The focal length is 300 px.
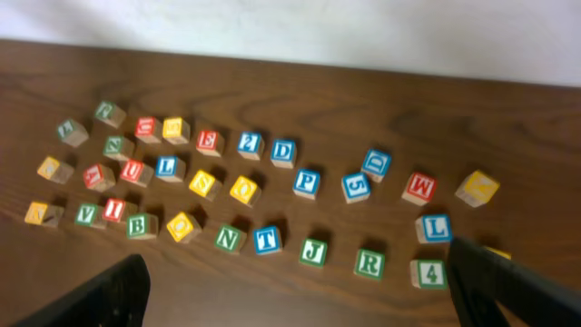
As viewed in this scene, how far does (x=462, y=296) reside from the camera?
0.284 feet

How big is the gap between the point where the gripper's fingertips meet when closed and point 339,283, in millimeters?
312

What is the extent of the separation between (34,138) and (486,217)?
2.430 ft

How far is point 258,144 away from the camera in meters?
0.422

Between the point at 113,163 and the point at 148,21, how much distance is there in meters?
0.241

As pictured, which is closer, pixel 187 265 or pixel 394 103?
pixel 187 265

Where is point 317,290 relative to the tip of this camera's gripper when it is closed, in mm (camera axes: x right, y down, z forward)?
(38, 129, 282)

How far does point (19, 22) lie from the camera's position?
1.871 feet

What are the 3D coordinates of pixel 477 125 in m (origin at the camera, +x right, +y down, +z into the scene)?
(0.270, -0.051, 0.414)

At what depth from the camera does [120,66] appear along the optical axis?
0.555 m

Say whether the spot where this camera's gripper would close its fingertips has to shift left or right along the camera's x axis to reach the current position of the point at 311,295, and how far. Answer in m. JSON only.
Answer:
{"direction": "right", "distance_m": 0.031}

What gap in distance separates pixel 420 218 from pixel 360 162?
4.32 inches

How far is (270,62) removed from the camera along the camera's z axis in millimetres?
504

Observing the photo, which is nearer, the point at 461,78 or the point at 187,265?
the point at 187,265

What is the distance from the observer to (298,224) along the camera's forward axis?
16.02 inches

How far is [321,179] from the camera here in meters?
0.423

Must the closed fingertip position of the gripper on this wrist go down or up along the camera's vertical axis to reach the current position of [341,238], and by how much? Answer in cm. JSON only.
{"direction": "down", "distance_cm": 6.7}

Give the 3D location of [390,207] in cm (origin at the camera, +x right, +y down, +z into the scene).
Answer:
(13.9, 6.1, 39.5)

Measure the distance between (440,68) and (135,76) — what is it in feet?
1.705

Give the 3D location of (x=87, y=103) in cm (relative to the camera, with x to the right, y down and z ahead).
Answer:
(-36.8, -10.9, 53.8)

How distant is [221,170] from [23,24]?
521mm

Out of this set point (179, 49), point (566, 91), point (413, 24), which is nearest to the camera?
point (413, 24)

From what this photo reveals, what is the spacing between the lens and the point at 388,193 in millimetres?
402

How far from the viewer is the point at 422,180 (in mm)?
371

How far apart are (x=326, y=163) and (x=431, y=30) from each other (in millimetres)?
222

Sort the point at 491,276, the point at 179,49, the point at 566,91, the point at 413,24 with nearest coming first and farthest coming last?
the point at 491,276
the point at 413,24
the point at 566,91
the point at 179,49
